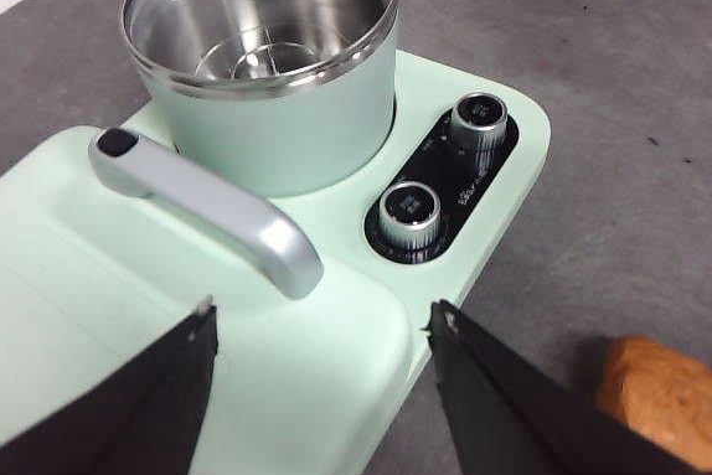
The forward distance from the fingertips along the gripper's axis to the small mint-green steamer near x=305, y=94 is 18.1 centimetres.
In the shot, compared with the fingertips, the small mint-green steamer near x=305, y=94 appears higher.
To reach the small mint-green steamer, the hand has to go left.
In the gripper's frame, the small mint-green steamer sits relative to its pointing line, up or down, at 1.4 centimetres up.
